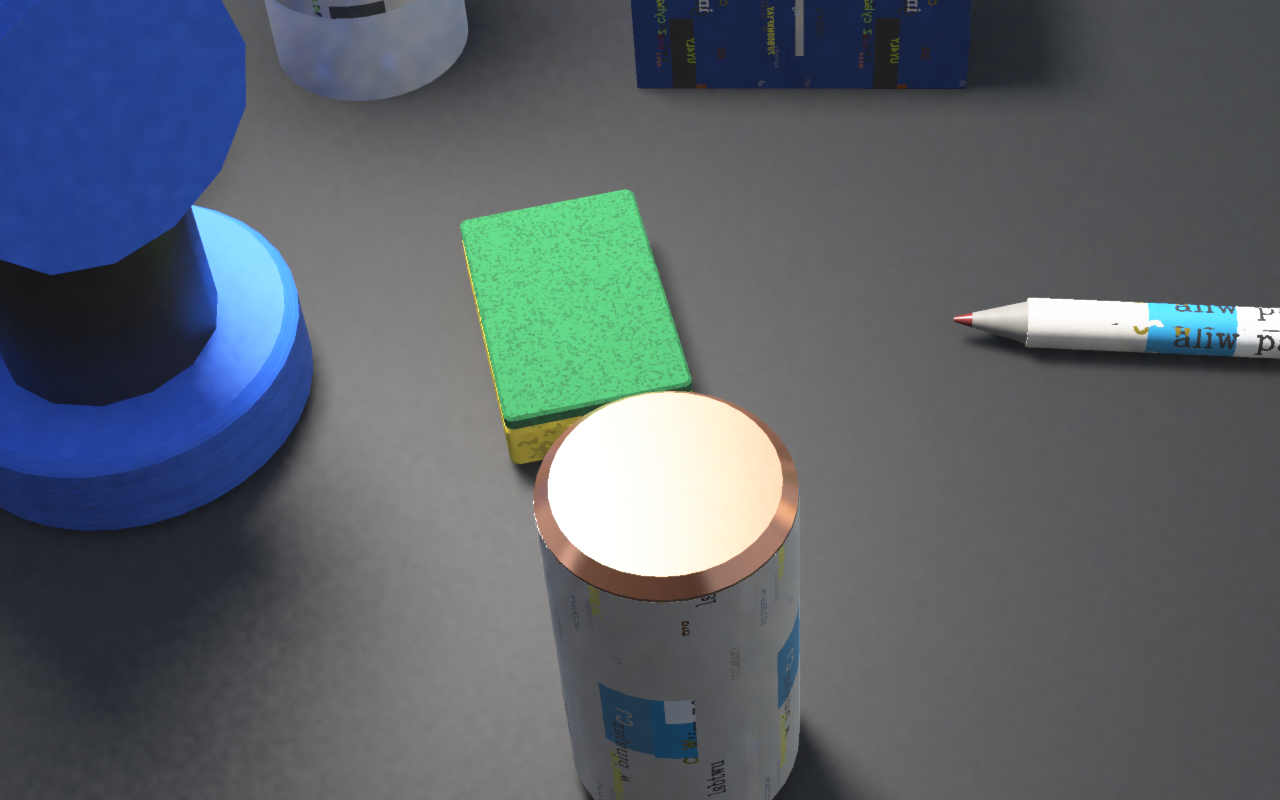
[INFO] measured depth of the can at column 674, row 597: 0.495 m
[INFO] point column 869, row 585 distance to camera: 0.639 m
[INFO] point column 858, row 18 range from camera: 0.762 m
